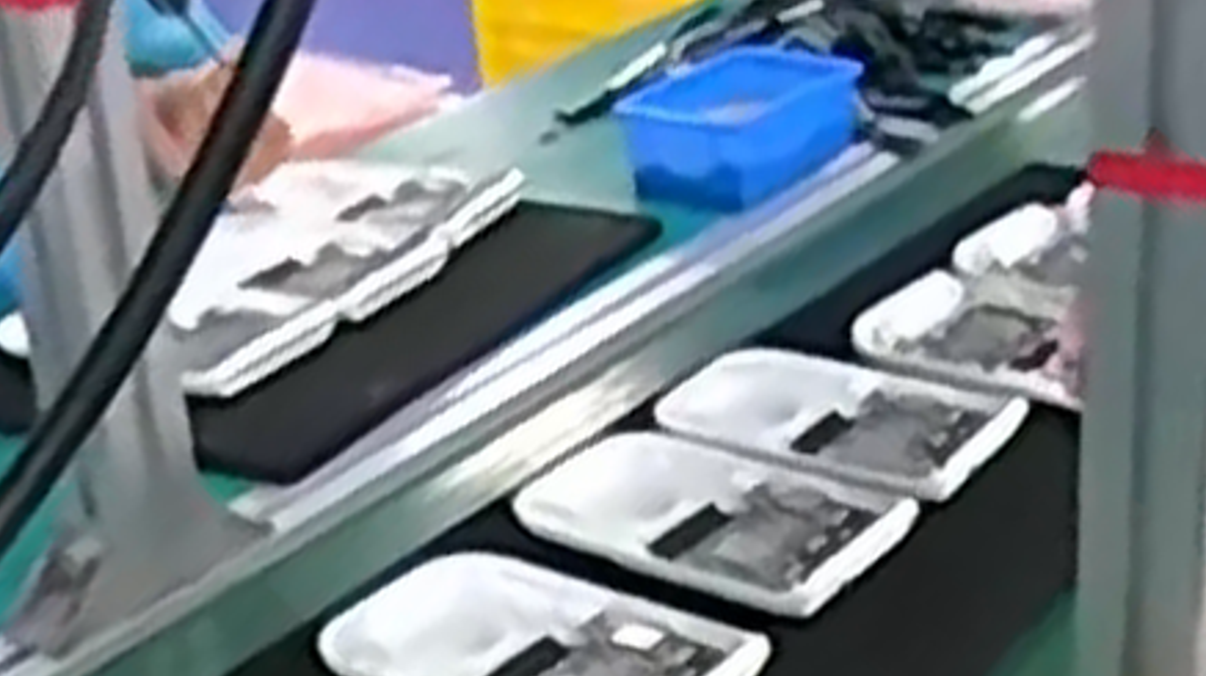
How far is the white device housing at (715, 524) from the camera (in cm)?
91.1
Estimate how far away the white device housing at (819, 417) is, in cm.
96.6
